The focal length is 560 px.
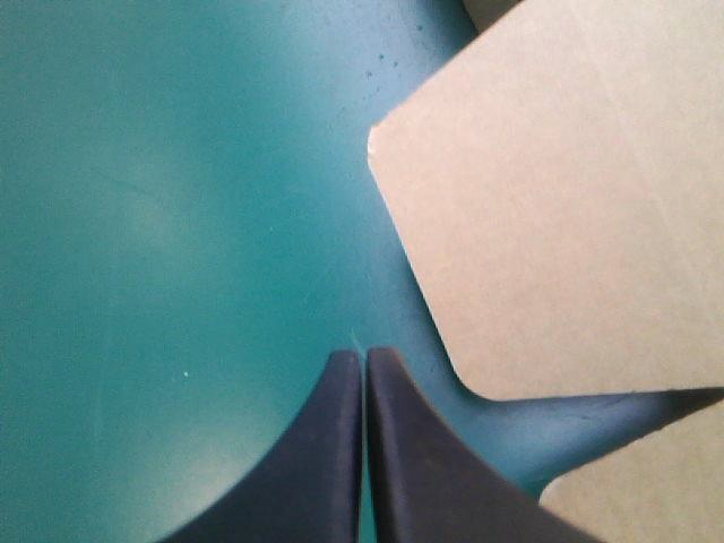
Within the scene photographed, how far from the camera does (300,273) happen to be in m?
0.303

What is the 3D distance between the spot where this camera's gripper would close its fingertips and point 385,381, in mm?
22

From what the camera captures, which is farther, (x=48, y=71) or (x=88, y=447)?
(x=48, y=71)

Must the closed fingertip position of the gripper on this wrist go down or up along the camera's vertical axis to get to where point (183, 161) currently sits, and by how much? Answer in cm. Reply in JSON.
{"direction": "up", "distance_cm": 8.1}

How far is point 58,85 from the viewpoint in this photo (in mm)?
371

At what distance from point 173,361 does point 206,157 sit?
4.72 inches

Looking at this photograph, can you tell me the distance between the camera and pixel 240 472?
0.909 ft

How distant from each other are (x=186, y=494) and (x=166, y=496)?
10mm

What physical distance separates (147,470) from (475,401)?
0.168 meters

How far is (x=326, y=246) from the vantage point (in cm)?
30.5

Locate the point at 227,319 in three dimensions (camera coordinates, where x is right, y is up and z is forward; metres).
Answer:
(-0.070, -0.041, 0.302)

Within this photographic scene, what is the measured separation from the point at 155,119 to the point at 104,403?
170mm

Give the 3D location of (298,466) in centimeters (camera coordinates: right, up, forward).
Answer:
(-0.8, -3.0, 7.5)

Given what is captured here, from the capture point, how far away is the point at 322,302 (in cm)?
29.6

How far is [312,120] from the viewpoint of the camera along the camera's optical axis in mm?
331

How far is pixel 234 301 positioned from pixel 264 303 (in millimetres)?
17

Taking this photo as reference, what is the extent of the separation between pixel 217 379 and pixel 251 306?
0.041 m

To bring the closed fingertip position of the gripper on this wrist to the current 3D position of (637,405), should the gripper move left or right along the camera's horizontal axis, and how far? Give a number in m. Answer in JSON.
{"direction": "right", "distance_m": 0.124}

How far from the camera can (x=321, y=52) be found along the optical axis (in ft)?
1.133

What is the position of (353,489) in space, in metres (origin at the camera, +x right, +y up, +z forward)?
(-0.001, -0.032, 0.072)

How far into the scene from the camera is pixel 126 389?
0.984 feet

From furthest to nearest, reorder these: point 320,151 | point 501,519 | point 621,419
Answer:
1. point 320,151
2. point 621,419
3. point 501,519

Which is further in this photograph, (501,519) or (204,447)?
(204,447)

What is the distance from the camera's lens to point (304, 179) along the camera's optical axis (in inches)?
12.58

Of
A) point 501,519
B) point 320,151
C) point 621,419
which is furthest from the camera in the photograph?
point 320,151

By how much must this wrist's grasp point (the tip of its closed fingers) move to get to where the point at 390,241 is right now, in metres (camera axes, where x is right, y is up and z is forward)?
(0.016, 0.033, 0.179)

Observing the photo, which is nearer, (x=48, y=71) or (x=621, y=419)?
(x=621, y=419)
